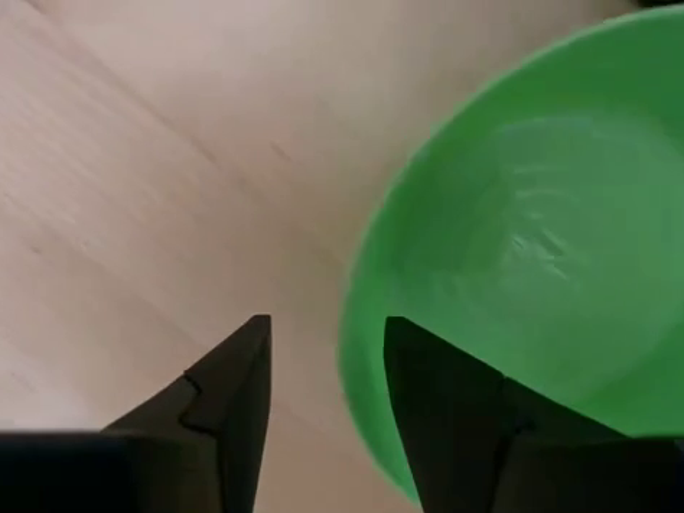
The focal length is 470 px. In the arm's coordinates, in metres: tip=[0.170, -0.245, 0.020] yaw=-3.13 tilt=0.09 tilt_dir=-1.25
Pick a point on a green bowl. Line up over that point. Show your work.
Green bowl: at (553, 230)
Where the gripper would land: (326, 286)
Gap right in the picture ≈ 0.064 m
Gap up in the picture ≈ 0.019 m
Picture right, in the arm's axes = (cos(yaw), sin(yaw)) = (cos(-3.13), sin(-3.13)) = (-1.000, -0.012)
Picture up, in the arm's axes = (-sin(yaw), cos(yaw)) = (0.012, -1.000)
Move = gap right * picture right + gap up * picture up = 0.064 * (-1.000, -0.012) + 0.019 * (0.012, -1.000) = (-0.064, -0.020) m
New position = tip + move = (0.170, -0.245) + (-0.064, -0.020) = (0.106, -0.265) m
Length of the move = sqrt((-0.064)^2 + (-0.020)^2) = 0.067 m
Lined up before the move (within 0.02 m)? 0.067 >= 0.02, so no
